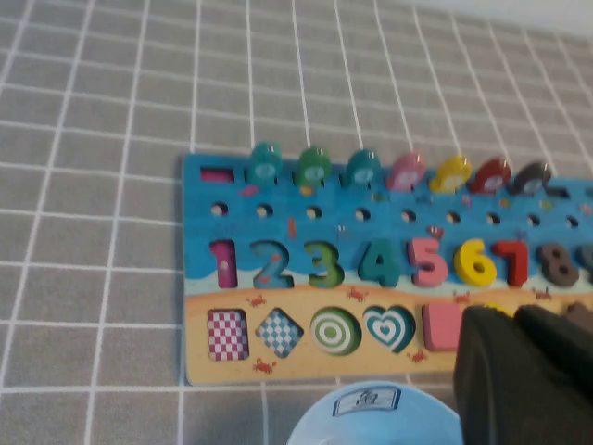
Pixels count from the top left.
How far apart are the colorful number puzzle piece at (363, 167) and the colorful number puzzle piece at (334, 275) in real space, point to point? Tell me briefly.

I get 3.5 inches.

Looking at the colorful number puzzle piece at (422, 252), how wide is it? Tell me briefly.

1.0 inches, roughly.

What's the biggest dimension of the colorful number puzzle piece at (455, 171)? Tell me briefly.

Somewhere around 1.5 inches.

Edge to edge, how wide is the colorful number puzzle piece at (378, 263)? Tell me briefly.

Best guess: 1.0 inches.

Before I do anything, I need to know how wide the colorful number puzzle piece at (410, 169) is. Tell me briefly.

About 1.0 inches across.

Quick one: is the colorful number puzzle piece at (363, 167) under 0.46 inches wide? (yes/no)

no

